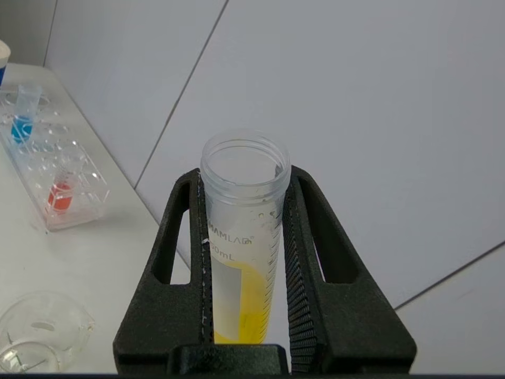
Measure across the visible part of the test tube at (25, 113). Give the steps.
Actual size ≈ 9.6 cm
Edges: (20, 143), (31, 84)
Size in the image = √((31 - 20)² + (143 - 84)²) = 60 px
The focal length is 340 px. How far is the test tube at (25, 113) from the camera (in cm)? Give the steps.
Distance = focal length · actual size / size in the image = 340 · 9.6 / 60 = 54.4 cm
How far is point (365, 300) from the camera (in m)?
0.079
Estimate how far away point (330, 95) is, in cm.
37.3
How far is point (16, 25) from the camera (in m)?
0.838
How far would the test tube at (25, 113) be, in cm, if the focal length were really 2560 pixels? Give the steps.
Distance = focal length · actual size / size in the image = 2560 · 9.6 / 60 = 409.6 cm
